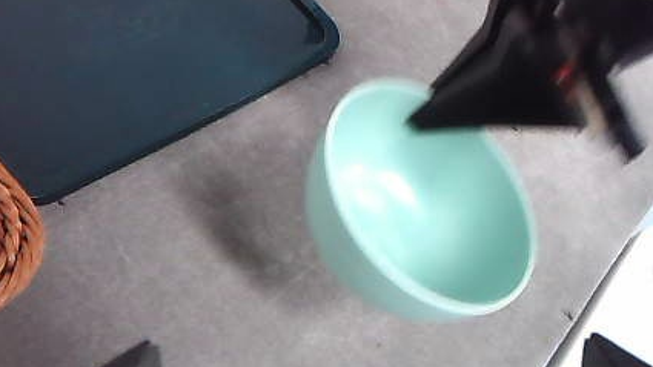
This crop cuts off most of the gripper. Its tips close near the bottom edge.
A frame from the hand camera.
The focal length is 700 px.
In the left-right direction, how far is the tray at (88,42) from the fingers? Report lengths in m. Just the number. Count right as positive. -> -0.173
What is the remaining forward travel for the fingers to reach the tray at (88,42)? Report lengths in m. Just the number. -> 0.320
